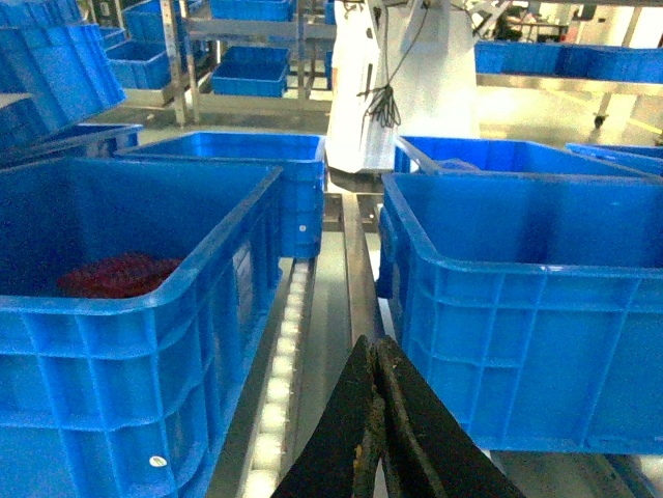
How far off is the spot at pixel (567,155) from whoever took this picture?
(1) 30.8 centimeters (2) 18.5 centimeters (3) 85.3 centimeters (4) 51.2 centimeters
(3) 85.3 centimeters
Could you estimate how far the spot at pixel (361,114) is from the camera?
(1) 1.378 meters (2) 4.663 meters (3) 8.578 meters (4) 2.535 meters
(1) 1.378 meters
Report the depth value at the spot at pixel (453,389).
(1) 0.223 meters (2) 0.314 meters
(2) 0.314 meters
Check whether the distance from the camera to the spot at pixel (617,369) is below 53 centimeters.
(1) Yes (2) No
(1) Yes
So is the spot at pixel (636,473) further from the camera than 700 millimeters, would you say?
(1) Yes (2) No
(2) No
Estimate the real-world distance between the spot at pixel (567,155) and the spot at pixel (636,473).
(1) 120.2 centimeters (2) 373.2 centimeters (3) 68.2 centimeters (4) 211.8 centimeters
(3) 68.2 centimeters
